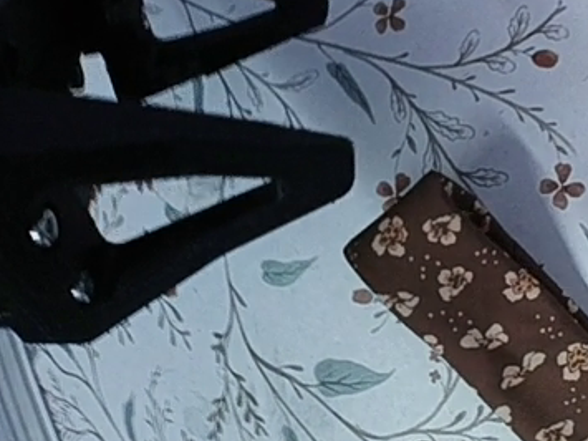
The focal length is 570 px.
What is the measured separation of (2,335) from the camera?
0.370 m

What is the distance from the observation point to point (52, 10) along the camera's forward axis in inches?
5.27

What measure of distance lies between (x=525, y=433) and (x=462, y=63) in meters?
0.114

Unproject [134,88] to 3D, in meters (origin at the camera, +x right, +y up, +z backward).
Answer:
(-0.053, 0.043, -0.179)

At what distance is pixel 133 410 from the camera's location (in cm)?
27.0

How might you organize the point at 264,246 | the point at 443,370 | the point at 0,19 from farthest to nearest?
the point at 264,246 > the point at 443,370 > the point at 0,19

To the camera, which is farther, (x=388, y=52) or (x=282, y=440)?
(x=282, y=440)

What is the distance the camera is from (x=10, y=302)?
0.116 meters

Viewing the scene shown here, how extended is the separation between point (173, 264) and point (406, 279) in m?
0.062

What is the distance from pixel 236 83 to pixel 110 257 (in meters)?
0.121

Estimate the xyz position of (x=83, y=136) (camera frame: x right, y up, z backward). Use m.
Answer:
(-0.037, 0.014, -0.093)

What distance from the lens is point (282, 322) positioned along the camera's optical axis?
0.211 m

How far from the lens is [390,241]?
14.9 centimetres

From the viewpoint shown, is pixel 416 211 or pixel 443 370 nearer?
pixel 416 211

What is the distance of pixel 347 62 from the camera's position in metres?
0.195

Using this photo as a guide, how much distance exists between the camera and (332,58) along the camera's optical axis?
19.9 cm

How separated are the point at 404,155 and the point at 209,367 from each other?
124 mm

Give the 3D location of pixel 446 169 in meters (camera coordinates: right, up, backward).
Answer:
(0.048, 0.016, -0.172)

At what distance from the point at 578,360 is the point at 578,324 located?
1.0cm

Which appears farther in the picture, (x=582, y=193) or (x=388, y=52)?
(x=388, y=52)

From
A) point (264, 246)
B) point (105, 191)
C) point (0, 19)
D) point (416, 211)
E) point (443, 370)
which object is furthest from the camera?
point (105, 191)

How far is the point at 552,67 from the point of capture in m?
0.150

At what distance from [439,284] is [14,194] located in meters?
0.106
